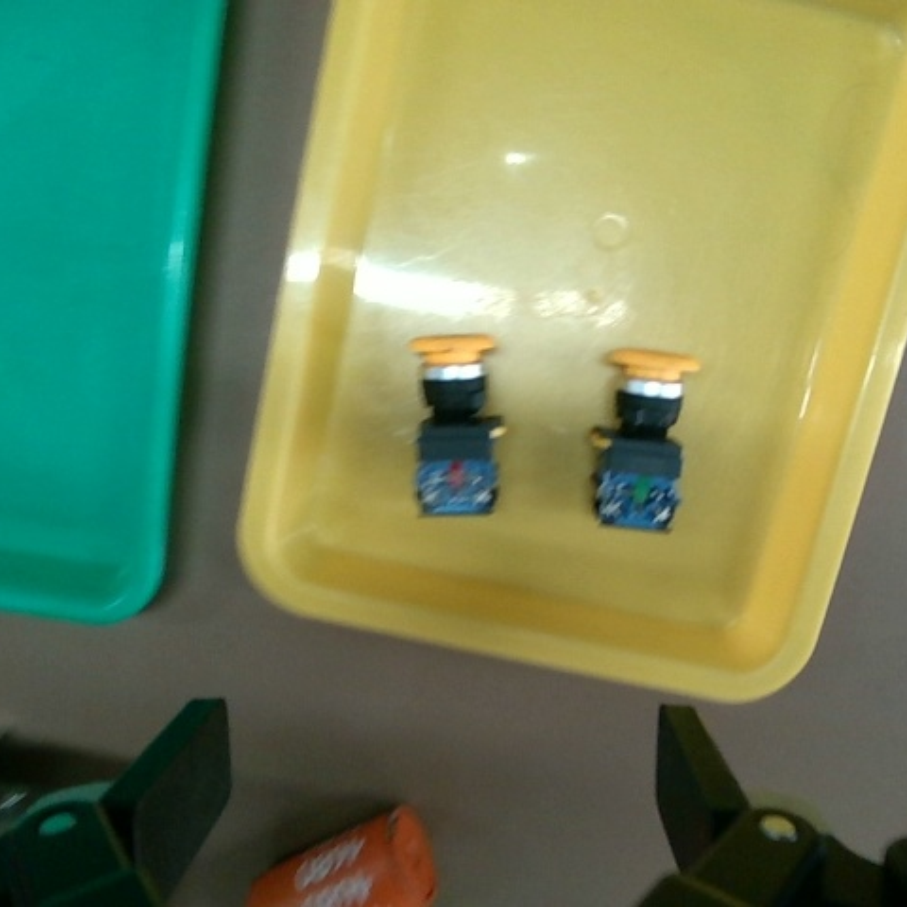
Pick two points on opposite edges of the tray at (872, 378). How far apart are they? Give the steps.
Actual size ≈ 26.6 cm
Opposite edges: (289, 244), (899, 361)
Size in the image = √((899 - 289)² + (361 - 244)²) = 621 px
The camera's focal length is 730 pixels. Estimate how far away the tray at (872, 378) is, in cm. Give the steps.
Distance = focal length · actual size / size in the image = 730 · 26.6 / 621 = 31.3 cm
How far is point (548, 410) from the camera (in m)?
0.344
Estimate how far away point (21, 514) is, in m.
0.346
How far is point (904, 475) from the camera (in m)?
0.350
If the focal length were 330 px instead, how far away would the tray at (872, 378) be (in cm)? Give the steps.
Distance = focal length · actual size / size in the image = 330 · 26.6 / 621 = 14.1 cm
